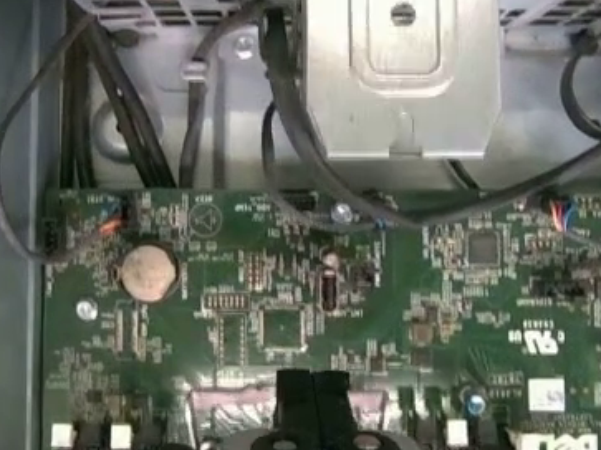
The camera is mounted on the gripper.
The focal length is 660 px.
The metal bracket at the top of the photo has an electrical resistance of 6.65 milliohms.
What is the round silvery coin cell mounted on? The circuit board
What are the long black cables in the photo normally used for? Carrying power or signals
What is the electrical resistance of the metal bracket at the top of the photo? Its electrical resistance is 6.65 milliohms.
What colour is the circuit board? The circuit board is green.
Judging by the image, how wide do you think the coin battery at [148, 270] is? 2.0 cm
